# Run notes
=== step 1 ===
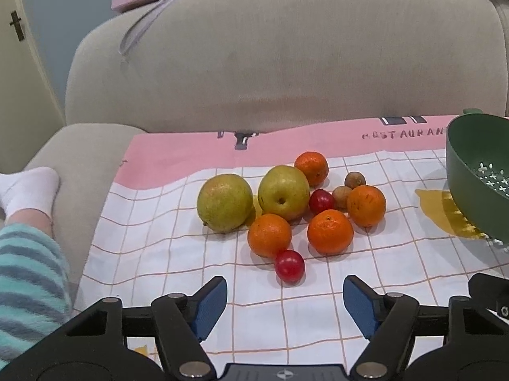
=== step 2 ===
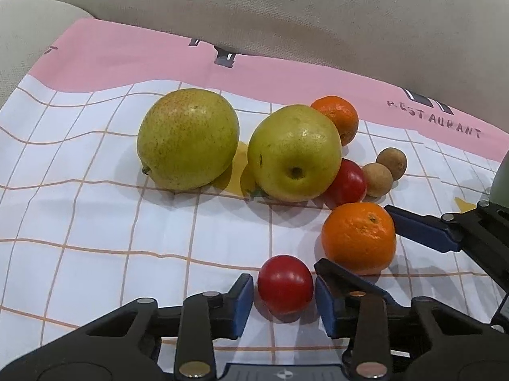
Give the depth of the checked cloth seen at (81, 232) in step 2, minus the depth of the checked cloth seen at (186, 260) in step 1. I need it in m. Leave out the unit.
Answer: -0.171
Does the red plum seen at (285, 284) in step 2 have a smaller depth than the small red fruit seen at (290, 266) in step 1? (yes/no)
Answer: Yes
